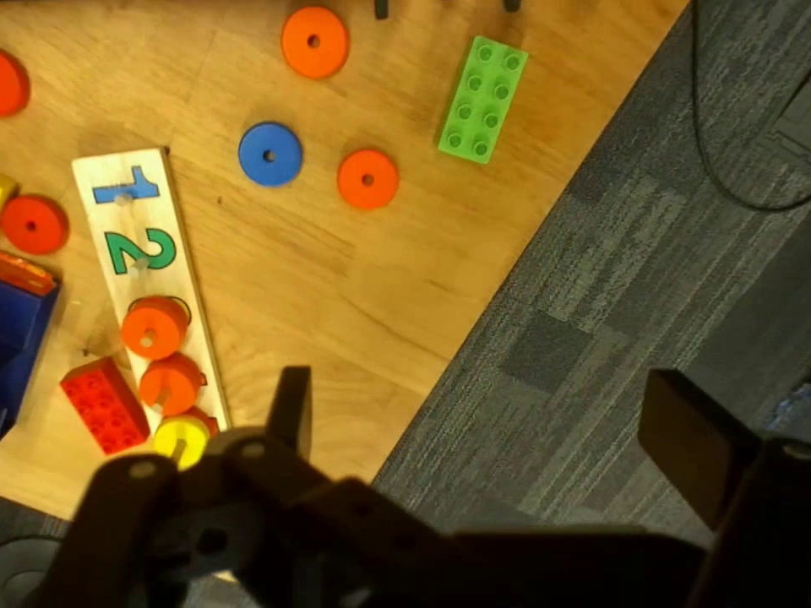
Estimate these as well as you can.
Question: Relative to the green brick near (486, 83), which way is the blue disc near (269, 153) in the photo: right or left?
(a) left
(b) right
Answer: (a)

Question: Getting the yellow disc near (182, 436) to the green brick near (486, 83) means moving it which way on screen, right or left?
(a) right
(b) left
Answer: (a)

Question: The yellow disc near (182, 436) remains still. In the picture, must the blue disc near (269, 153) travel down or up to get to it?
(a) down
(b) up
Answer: (a)

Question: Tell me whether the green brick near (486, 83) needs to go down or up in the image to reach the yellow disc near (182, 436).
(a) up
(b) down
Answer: (b)

